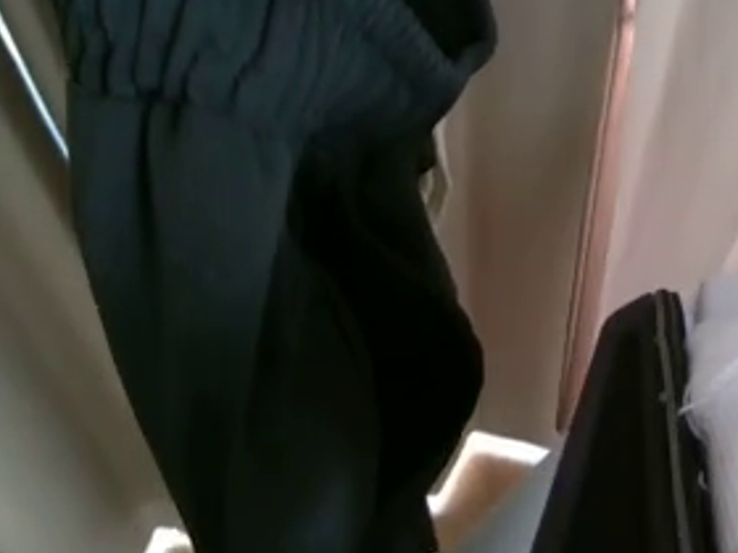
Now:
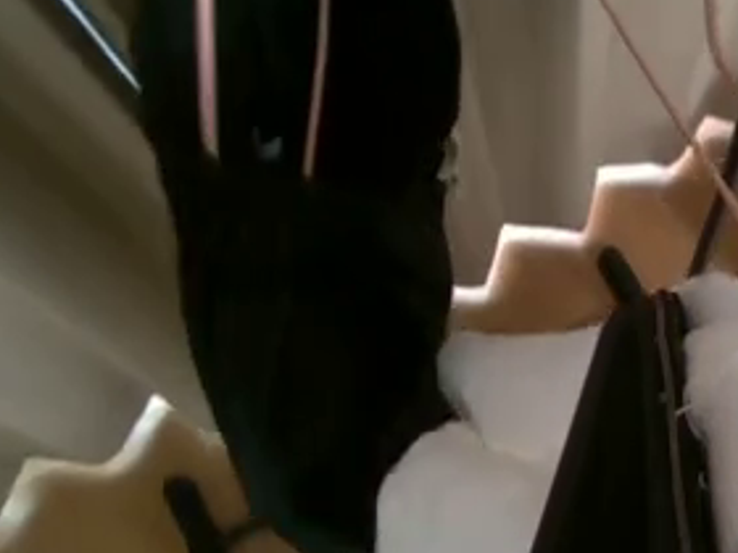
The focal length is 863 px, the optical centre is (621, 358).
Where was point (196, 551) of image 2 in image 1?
out of view
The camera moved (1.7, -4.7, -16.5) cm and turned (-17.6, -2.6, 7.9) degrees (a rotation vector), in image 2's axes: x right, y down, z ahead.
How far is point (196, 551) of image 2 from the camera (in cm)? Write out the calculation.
Match in image 1: out of view, so can't triangulate
Depth by eye: about 122.5 cm
